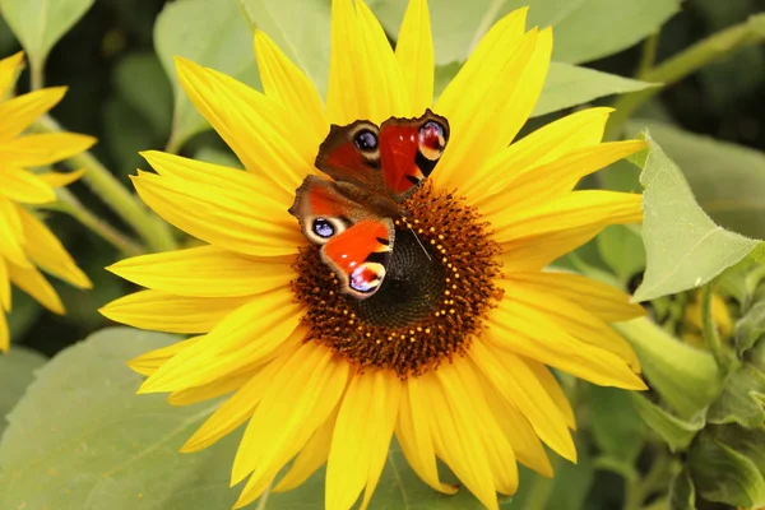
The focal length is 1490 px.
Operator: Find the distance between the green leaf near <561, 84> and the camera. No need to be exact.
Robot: ~18 inches
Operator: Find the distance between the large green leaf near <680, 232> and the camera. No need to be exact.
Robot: ~15 inches
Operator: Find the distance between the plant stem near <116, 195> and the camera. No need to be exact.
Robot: ~21 inches
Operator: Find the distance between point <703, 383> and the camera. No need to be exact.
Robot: ~18 inches
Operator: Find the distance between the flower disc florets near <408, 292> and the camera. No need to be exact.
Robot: ~18 inches
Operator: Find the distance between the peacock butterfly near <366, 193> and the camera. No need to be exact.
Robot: ~16 inches
